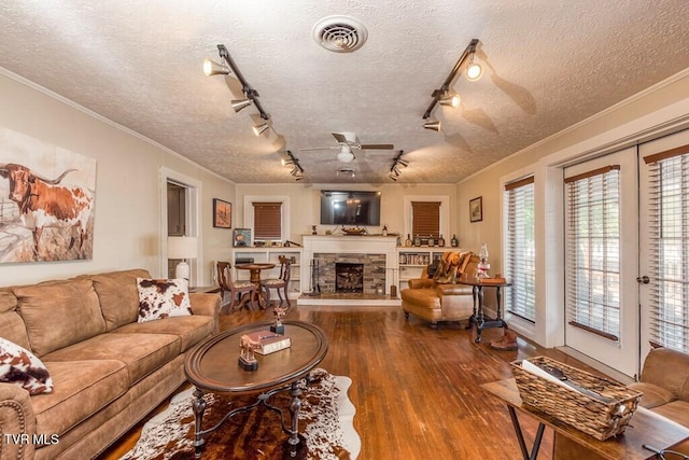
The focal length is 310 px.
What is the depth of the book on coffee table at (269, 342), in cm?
211.1
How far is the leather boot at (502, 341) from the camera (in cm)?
353.1
